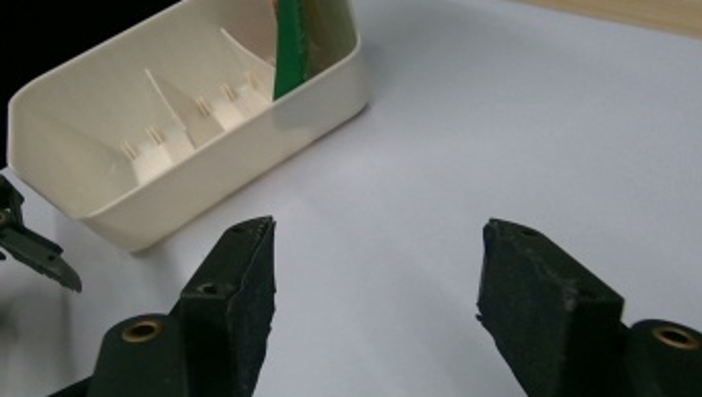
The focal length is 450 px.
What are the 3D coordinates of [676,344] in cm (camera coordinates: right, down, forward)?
(4.7, 2.1, 6.5)

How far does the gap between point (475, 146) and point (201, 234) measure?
0.191 meters

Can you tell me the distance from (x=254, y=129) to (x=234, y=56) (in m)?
0.139

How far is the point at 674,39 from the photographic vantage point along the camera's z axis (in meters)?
0.299

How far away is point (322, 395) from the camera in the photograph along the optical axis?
20.2 cm

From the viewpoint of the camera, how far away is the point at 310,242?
0.269m

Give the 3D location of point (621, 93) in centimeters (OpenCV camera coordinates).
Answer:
(16.5, -6.4, 27.9)

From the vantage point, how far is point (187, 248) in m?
0.297

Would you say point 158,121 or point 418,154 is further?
point 158,121

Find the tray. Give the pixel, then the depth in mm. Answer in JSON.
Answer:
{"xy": [109, 144], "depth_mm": 375}

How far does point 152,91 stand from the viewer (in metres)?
0.373

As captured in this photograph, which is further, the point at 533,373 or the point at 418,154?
the point at 418,154

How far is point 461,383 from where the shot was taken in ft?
0.618

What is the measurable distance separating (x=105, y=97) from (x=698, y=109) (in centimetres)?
40.5

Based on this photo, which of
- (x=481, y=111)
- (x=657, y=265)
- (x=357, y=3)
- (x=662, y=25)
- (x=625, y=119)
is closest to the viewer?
(x=657, y=265)

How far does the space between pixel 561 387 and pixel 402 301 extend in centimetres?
15.2

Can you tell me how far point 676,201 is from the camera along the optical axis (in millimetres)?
218

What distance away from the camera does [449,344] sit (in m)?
0.202
